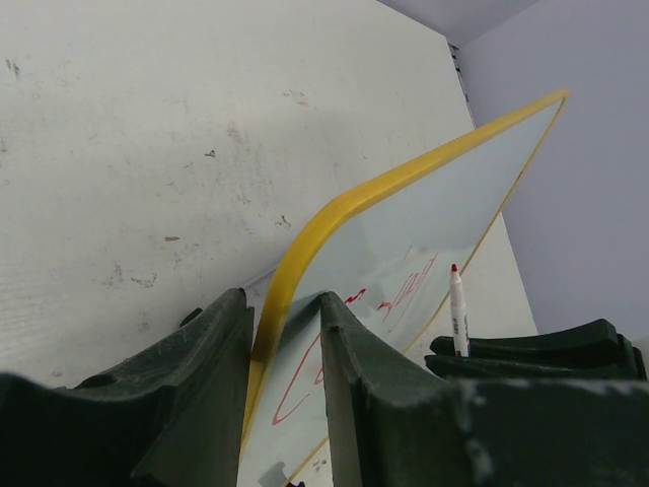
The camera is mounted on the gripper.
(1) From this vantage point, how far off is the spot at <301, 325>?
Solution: That's 14.5 cm.
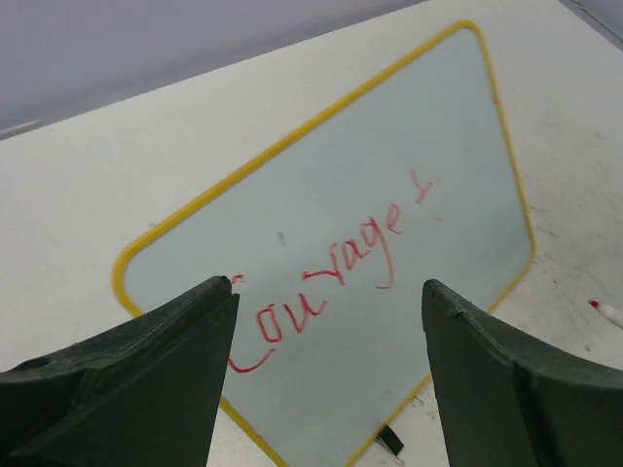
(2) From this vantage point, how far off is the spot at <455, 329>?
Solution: That's 10.1 cm.
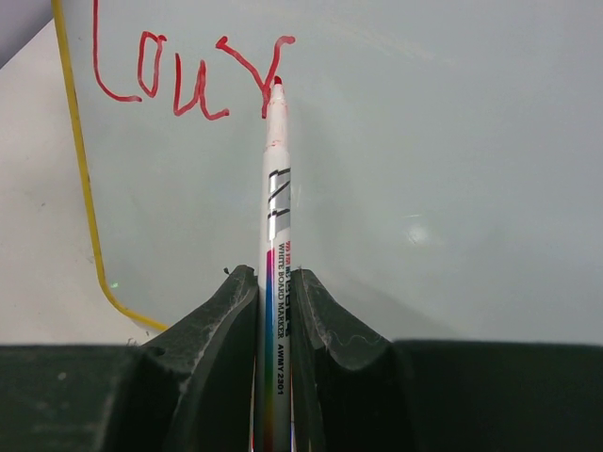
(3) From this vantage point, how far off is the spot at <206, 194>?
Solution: That's 21.7 cm.
